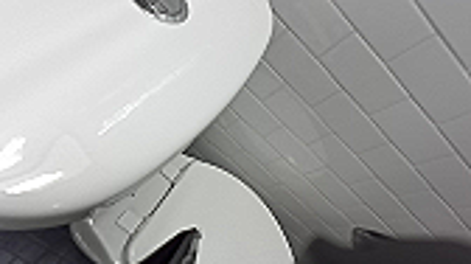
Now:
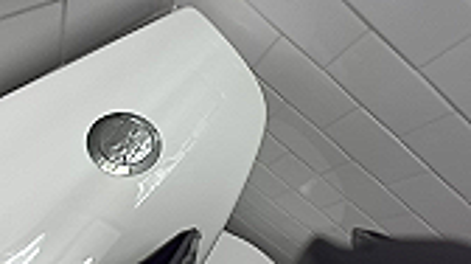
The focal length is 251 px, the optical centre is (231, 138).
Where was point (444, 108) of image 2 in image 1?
[428, 32]
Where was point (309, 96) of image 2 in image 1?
[310, 26]
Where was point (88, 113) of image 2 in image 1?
out of view
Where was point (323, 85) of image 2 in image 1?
[324, 13]
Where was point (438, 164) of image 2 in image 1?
[417, 90]
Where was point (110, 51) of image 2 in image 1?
out of view
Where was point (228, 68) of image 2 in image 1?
out of view
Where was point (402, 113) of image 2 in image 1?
[391, 40]
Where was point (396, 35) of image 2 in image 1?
out of view
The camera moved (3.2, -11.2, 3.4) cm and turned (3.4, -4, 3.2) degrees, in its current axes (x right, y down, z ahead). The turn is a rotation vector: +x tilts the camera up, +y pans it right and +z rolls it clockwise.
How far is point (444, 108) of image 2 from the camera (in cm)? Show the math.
In image 1: (428, 32)
Lens distortion: small
With the camera's turn undone = (428, 32) rotated by (-3.4, 4, -3.2) degrees = (446, 32)
Disparity in y = 32 − 108 = -76 px
Pixels from centre = 32 − 138 = -106 px
Depth = (focal length × move down − pixels from centre × move ahead) / disparity = (251 × (-11.2) − (-106) × 3.4) / (-76) = (-2811.2 − (-360.4)) / (-76) = -2450.8 / (-76) = 32.2 cm
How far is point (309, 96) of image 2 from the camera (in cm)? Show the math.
In image 1: (310, 26)
Lens distortion: small
With the camera's turn undone = (310, 26) rotated by (-3.4, 4, -3.2) degrees = (321, 36)
Disparity in y = 36 − 96 = -60 px
Pixels from centre = 36 − 138 = -102 px
Depth = (focal length × move down − pixels from centre × move ahead) / disparity = (251 × (-11.2) − (-102) × 3.4) / (-60) = (-2811.2 − (-346.8)) / (-60) = -2464.4 / (-60) = 41.1 cm
